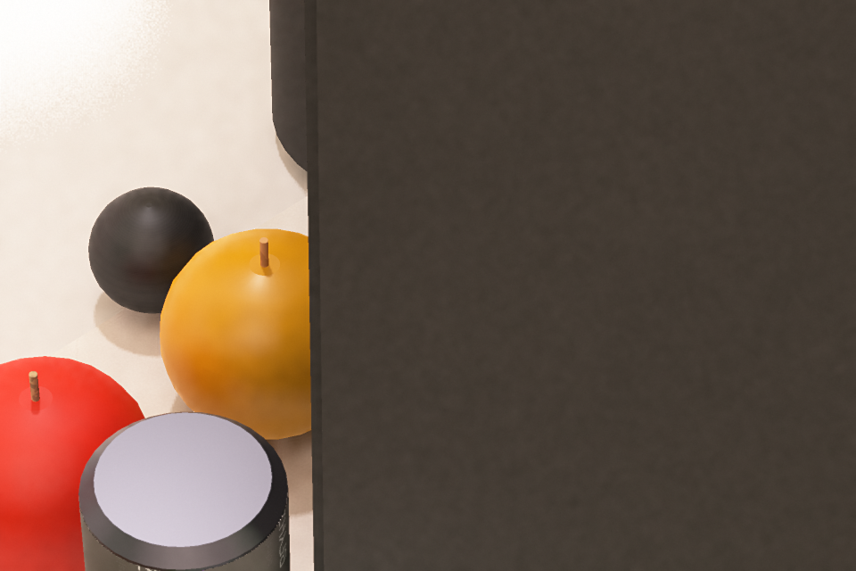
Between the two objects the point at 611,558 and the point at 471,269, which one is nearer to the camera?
the point at 471,269

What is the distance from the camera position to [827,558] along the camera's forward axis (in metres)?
0.819

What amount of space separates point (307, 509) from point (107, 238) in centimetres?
10.9

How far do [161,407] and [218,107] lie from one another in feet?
0.459

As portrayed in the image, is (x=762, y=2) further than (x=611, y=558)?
No

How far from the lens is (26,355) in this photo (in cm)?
109.3

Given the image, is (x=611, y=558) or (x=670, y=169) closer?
(x=670, y=169)

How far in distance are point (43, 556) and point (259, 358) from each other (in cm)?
8.9

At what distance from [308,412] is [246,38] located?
0.672ft

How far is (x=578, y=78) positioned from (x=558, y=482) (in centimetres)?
12.9

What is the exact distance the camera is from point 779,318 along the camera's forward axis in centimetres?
76.7

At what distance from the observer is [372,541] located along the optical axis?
2.811 ft

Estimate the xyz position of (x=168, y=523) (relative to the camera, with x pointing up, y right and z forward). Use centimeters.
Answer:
(-5.9, -6.5, 86.7)

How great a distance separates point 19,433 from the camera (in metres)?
0.985

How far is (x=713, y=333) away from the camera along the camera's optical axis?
2.544 ft

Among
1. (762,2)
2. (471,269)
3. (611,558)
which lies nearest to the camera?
(762,2)

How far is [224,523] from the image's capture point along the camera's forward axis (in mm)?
867

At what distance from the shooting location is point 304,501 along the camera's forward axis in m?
1.049

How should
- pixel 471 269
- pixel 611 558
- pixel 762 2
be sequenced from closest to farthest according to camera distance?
pixel 762 2 → pixel 471 269 → pixel 611 558

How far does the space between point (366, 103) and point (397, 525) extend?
0.457 feet

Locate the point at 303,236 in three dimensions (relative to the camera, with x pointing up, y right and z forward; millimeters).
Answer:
(15, -38, 1051)

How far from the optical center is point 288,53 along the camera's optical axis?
1.113 metres

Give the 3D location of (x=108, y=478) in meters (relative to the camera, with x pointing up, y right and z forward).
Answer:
(-0.049, -0.081, 0.877)
